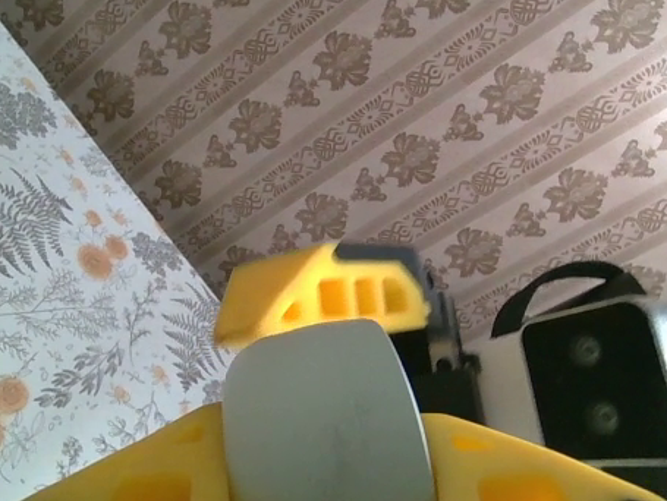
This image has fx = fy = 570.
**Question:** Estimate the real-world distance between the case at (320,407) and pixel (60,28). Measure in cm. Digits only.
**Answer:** 77.6

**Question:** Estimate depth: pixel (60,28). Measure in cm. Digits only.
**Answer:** 70.0

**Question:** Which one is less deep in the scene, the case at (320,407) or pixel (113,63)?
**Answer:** case at (320,407)

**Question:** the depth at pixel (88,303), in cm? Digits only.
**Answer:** 54.1

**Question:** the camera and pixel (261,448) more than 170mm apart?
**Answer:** no

